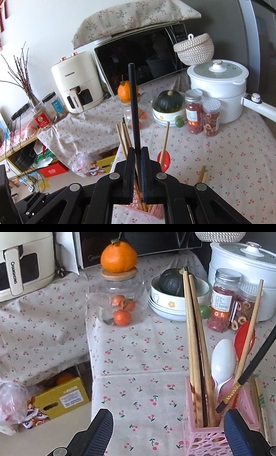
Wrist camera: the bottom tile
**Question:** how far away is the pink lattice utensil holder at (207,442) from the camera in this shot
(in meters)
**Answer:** Looks like 0.201 meters.

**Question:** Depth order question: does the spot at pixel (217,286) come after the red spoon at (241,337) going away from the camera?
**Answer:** yes

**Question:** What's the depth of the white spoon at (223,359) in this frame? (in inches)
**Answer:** Looks like 8.5 inches.

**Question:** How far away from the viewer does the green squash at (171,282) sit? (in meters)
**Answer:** Looks like 0.464 meters.

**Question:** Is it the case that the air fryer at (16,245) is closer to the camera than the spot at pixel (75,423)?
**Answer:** yes

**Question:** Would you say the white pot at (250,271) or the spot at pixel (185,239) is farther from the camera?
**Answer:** It would be the spot at pixel (185,239).

